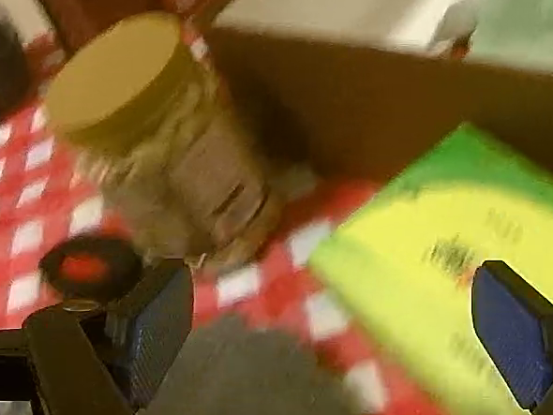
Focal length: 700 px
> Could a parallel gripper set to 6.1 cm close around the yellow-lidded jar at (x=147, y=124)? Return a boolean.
false
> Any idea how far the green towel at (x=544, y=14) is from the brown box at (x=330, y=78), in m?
approximately 0.166 m
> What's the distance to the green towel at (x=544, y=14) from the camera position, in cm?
approximately 44.6 cm
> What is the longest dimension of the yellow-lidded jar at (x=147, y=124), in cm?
approximately 15.9 cm
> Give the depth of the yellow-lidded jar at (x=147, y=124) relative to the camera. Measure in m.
approximately 0.357 m
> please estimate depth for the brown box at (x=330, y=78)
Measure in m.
approximately 0.371 m
